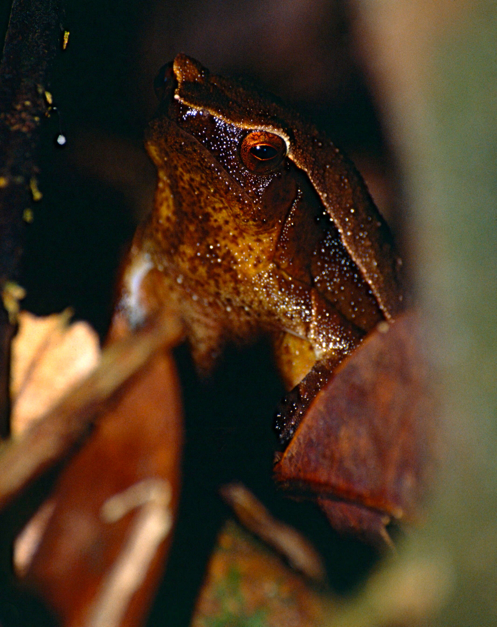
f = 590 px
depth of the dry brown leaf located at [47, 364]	6.9 centimeters
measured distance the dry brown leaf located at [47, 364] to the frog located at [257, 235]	2.8 centimeters
